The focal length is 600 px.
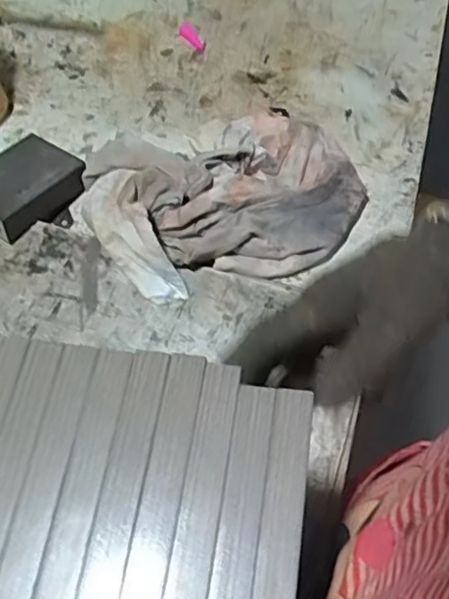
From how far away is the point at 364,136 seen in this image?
604 mm

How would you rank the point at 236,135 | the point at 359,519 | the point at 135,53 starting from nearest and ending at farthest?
the point at 359,519 → the point at 236,135 → the point at 135,53

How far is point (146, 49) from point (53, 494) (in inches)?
22.64

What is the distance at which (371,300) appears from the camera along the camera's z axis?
31.1 centimetres

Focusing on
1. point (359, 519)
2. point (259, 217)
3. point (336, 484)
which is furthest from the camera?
point (259, 217)

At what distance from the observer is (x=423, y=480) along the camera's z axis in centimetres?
24.9

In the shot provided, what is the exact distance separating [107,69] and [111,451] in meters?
0.54

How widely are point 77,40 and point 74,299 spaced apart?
35.1 cm

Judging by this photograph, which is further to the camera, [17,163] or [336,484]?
[17,163]

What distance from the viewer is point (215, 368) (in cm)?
24.9

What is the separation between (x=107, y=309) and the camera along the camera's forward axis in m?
0.49

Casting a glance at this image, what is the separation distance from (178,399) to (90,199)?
0.34 m

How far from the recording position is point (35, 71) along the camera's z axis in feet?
2.21

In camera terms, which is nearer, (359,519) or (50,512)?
(50,512)

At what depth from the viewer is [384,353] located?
0.973 feet

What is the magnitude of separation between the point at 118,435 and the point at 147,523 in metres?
0.04

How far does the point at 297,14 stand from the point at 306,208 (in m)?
0.31

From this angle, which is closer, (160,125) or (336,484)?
(336,484)

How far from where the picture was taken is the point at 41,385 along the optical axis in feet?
0.81

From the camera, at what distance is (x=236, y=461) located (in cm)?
23.1

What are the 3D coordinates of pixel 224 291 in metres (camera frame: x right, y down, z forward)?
(0.000, -0.006, 0.499)

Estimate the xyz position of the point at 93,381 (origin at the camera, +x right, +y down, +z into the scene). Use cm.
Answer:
(-5.4, 3.4, 24.8)

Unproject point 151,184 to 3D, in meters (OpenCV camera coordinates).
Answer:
(-0.063, -0.097, 0.525)
